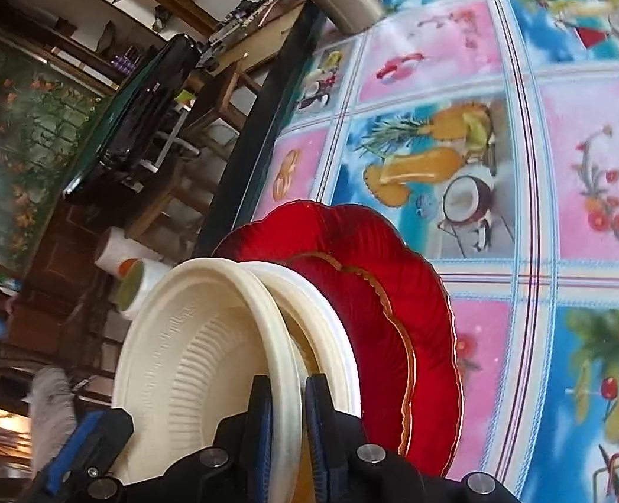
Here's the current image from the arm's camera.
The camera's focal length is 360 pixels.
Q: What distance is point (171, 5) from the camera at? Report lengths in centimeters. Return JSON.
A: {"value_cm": 224.2}
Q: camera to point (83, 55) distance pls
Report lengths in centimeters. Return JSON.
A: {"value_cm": 250.3}
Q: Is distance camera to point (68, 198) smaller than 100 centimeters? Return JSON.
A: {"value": false}
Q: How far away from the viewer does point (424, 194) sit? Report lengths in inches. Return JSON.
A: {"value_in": 8.1}
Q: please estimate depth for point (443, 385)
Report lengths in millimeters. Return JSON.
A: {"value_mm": 112}
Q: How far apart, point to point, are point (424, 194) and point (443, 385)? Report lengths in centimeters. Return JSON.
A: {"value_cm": 12.5}
